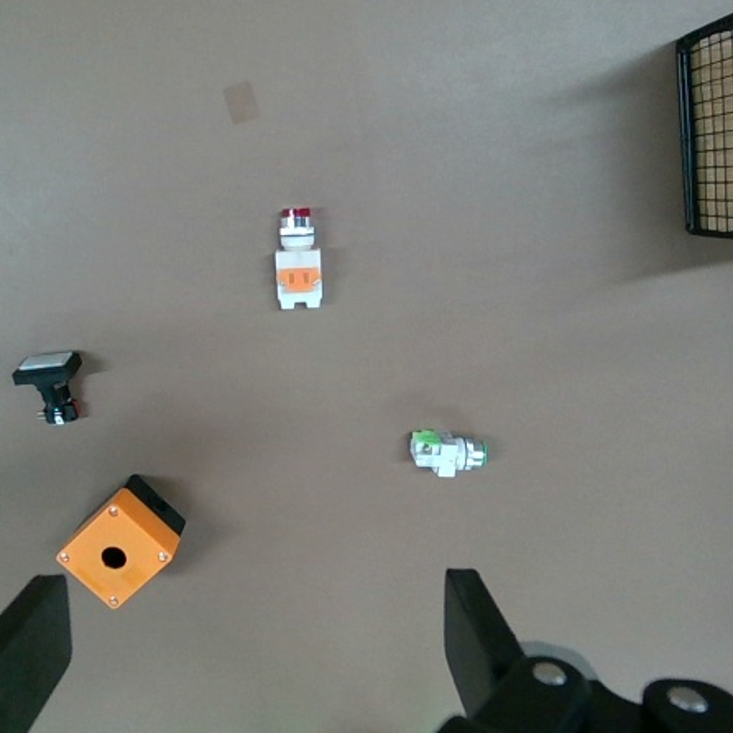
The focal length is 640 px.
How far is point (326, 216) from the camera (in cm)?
53.8
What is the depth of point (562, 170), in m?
0.526
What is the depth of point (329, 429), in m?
0.584
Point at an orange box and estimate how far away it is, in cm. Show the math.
Position in the image: (119, 551)
Edges: (85, 583), (165, 503)
Size in the image = √((165 - 85)² + (583 - 503)²) = 113 px
Physical size ≈ 9.6 cm
Distance from the camera = focal length × physical size / size in the image = 640 × 9.6 / 113 = 54.4 cm
